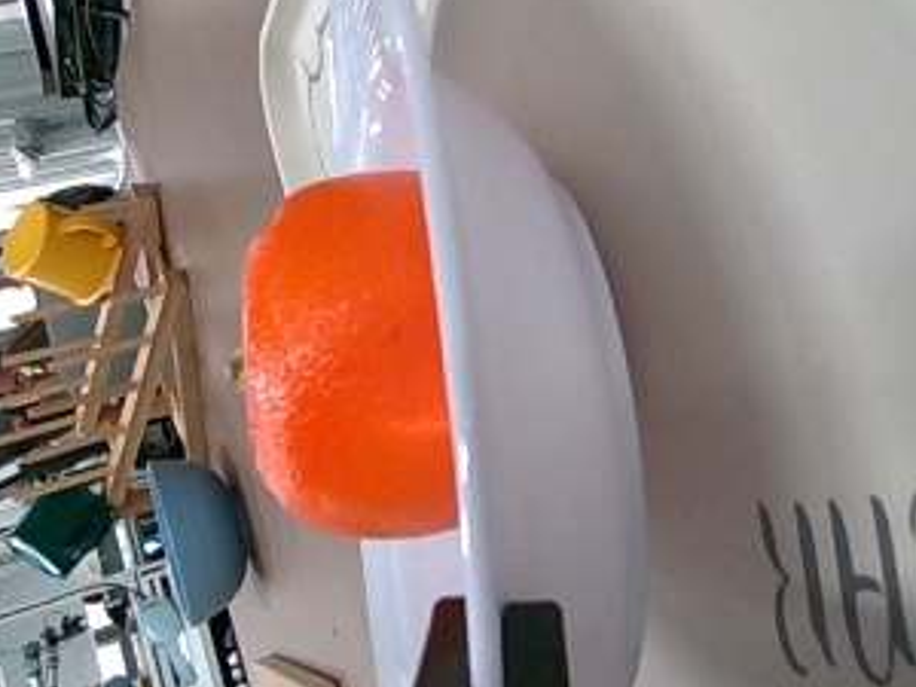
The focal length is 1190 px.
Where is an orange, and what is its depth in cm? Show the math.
Location: (343, 334)
Edge pixels: (322, 182), (361, 537)
Size in pixels = √((361 - 322)² + (537 - 182)²) = 357 px
Real size ≈ 6.5 cm
Distance from the camera = focal length × real size / size in pixels = 1190 × 6.5 / 357 = 21.7 cm
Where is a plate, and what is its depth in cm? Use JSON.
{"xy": [532, 349], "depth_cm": 16.4}
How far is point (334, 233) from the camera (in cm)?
20.9
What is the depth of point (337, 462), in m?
0.199
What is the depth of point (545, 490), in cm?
15.9
